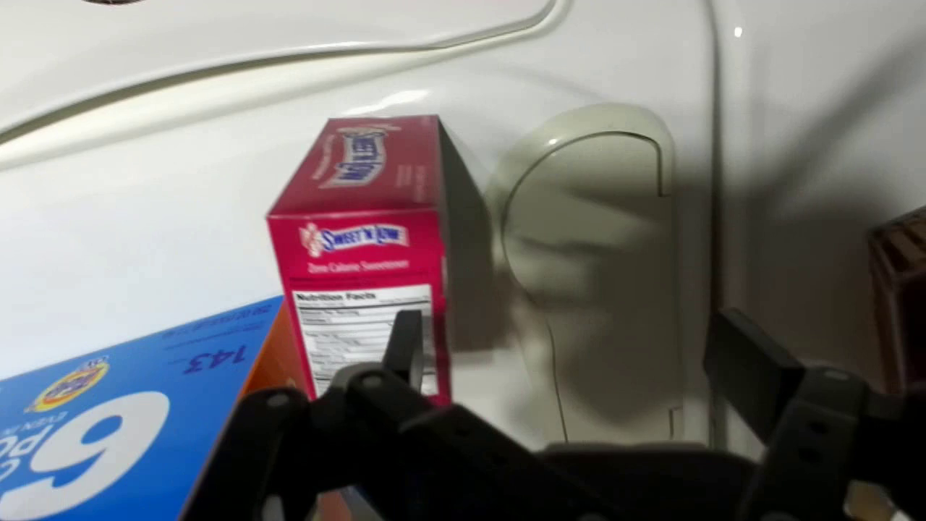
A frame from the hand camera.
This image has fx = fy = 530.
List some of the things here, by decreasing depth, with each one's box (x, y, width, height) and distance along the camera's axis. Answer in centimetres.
1. blue box: [0, 297, 305, 224], 28.7 cm
2. pink sweetener box: [268, 116, 182, 287], 18.7 cm

